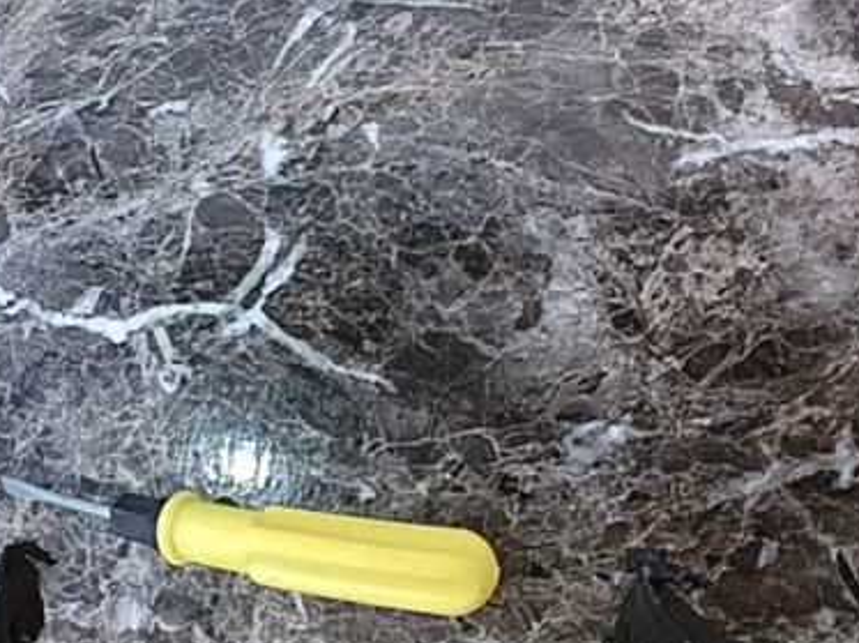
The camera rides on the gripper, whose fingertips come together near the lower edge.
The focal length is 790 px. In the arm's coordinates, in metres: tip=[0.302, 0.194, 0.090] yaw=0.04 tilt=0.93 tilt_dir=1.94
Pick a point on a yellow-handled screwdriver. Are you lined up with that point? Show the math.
Yellow-handled screwdriver: at (413, 568)
Where the gripper would land if it went straight down: (444, 591)
Offset right in the image ≈ -0.007 m
Offset up in the image ≈ 0.005 m
Image right, in the arm's axes = (cos(yaw), sin(yaw)) = (cos(0.04), sin(0.04)) = (0.999, 0.040)
Image up, in the arm's axes = (-sin(yaw), cos(yaw)) = (-0.040, 0.999)
Move = offset right × image right + offset up × image up = -0.007 × (0.999, 0.040) + 0.005 × (-0.040, 0.999) = (-0.007, 0.005) m
Target = tip + move = (0.302, 0.194) + (-0.007, 0.005) = (0.295, 0.199) m
Length of the move = √((-0.007)² + 0.005²) = 0.009 m
Lined up (within 0.02 m)? 0.009 < 0.02, so yes
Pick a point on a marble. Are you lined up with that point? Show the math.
Marble: at (493, 100)
Where the gripper would land if it went straight down: (444, 591)
Offset right in the image ≈ 0.015 m
Offset up in the image ≈ 0.122 m
Image right, in the arm's axes = (cos(yaw), sin(yaw)) = (cos(0.04), sin(0.04)) = (0.999, 0.040)
Image up, in the arm's axes = (-sin(yaw), cos(yaw)) = (-0.040, 0.999)
Move = offset right × image right + offset up × image up = 0.015 × (0.999, 0.040) + 0.122 × (-0.040, 0.999) = (0.010, 0.122) m
Target = tip + move = (0.302, 0.194) + (0.010, 0.122) = (0.312, 0.316) m
Length of the move = √(0.010² + 0.122²) = 0.122 m
Lined up (within 0.02 m)? 0.122 ≥ 0.02, so no
